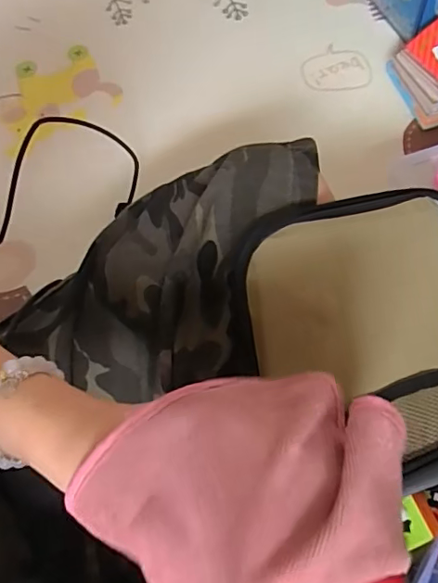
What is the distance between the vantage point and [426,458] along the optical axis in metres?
0.434

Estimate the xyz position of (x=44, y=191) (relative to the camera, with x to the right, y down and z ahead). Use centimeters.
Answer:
(-21.2, -12.5, 64.5)

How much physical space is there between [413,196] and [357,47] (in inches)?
13.50

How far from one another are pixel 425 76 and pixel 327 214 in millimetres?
334

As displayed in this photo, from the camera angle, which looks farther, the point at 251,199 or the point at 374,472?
the point at 251,199

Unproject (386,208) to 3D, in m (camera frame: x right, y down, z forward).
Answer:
(0.137, -0.069, 0.405)

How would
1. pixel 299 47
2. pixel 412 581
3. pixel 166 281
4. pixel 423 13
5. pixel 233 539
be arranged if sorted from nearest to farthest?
pixel 233 539 < pixel 166 281 < pixel 412 581 < pixel 423 13 < pixel 299 47

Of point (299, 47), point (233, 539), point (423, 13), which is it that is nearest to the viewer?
point (233, 539)

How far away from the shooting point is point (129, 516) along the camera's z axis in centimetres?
20.4

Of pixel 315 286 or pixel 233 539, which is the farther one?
pixel 315 286

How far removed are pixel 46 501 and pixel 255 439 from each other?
22.8 cm

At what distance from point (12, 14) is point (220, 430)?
774 mm

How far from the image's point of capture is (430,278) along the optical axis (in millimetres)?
439

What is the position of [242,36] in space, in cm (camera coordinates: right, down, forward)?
(3.4, -36.1, 70.0)

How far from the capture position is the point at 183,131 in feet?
2.199

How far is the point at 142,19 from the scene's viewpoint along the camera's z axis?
0.732 m

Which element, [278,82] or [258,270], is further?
[278,82]

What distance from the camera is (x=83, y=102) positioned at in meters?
0.681

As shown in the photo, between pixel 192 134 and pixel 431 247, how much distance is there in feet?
1.171

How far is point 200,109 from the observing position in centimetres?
68.1

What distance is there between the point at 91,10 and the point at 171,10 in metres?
0.116

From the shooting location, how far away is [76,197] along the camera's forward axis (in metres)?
0.642

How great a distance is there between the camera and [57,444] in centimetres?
23.8
